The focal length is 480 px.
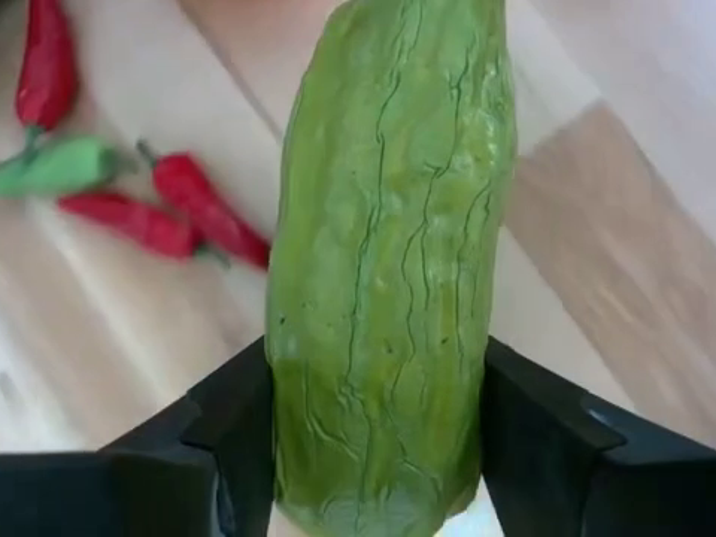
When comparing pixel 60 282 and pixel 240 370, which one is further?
pixel 60 282

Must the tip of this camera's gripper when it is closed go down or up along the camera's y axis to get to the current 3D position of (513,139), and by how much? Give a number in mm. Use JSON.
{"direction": "up", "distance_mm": 43}

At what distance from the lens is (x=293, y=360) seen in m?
0.082

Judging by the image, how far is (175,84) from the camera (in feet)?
0.542

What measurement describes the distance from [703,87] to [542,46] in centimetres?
4.9

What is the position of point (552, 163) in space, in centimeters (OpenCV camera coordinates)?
(6.1, -3.3, 15.6)

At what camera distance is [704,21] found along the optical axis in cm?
15.1

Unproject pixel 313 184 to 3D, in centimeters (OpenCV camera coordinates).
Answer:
(-0.7, -1.4, 8.0)

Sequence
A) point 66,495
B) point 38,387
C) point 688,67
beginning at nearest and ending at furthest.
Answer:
point 66,495, point 688,67, point 38,387

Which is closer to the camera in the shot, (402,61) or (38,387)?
(402,61)

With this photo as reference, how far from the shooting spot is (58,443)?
17.4 cm

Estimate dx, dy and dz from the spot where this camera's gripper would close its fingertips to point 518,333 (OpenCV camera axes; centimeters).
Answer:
(4.8, 0.1, 4.9)

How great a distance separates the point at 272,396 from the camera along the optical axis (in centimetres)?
8.4

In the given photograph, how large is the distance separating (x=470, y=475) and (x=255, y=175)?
0.383 ft

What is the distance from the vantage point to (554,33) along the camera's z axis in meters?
0.155

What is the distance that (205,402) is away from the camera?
2.80 inches

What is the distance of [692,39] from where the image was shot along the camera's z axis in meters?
0.152

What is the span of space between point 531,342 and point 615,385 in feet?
0.095

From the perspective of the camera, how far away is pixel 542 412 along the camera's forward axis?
72mm

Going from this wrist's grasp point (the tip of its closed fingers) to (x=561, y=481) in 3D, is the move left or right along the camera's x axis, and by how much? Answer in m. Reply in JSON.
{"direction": "right", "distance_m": 0.025}

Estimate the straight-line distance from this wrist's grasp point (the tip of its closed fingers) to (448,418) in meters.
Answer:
0.031

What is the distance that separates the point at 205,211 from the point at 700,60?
0.159 metres

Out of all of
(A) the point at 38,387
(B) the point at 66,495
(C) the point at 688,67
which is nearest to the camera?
(B) the point at 66,495

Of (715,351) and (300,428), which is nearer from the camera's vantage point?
(300,428)

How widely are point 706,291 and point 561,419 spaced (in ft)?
0.385

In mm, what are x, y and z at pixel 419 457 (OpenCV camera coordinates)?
(10, 31, 81)

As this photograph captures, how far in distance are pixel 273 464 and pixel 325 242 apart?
4.2cm
